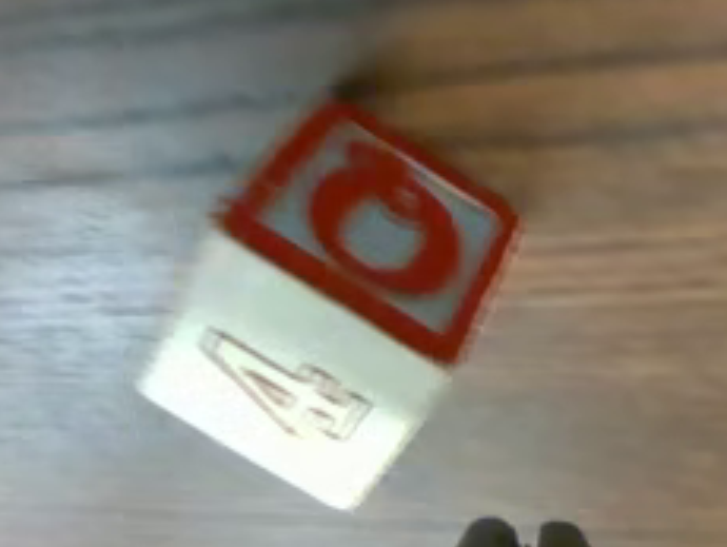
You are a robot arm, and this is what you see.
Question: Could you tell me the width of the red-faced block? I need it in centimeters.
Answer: 2.8 cm

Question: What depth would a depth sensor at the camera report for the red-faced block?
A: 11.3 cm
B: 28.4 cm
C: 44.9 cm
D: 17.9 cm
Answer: A

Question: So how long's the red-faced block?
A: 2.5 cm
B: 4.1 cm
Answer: B

